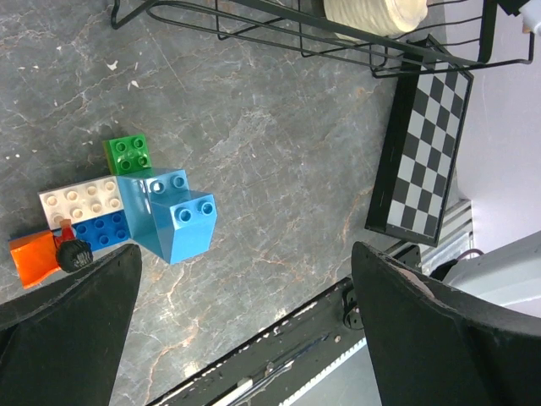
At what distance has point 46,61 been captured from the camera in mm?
303

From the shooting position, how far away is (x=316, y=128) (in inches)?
19.84

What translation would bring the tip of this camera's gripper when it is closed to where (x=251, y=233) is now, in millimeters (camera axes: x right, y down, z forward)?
(-13, 18, 306)

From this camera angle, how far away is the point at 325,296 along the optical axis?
548 millimetres

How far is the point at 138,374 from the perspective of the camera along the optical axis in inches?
15.09

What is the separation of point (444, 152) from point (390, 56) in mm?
203

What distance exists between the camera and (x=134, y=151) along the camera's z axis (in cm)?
32.0

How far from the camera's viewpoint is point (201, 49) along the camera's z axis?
1.279ft

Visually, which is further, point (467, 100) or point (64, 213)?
point (467, 100)

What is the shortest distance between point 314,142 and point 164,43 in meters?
0.231

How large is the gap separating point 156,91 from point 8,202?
6.69 inches

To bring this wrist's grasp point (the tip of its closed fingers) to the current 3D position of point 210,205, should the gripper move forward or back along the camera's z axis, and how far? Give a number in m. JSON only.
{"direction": "forward", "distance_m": 0.091}

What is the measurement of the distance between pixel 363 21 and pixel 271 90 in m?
0.129

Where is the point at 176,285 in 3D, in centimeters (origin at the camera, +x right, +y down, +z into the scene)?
(-10.5, 9.2, 40.0)

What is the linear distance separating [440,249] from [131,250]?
0.723 m

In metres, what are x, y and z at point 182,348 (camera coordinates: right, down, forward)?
(-0.102, 0.168, 0.413)

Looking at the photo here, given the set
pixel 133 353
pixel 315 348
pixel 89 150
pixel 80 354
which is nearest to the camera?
pixel 80 354

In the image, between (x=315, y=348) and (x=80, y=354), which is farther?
(x=315, y=348)

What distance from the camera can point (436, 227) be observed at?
0.646 meters

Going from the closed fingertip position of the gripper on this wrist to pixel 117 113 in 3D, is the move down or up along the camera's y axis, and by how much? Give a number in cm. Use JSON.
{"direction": "up", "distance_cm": 10.5}

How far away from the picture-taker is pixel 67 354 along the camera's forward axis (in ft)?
0.278

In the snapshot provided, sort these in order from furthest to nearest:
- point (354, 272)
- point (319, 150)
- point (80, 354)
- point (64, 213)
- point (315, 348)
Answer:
point (315, 348) > point (319, 150) > point (64, 213) > point (354, 272) > point (80, 354)

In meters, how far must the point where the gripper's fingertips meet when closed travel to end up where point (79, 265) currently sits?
0.177

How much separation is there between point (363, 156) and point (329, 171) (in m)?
0.077

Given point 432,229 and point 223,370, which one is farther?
point 432,229

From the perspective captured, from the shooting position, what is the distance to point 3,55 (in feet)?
0.933

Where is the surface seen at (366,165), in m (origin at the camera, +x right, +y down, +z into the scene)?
(0.148, -0.058, 0.575)
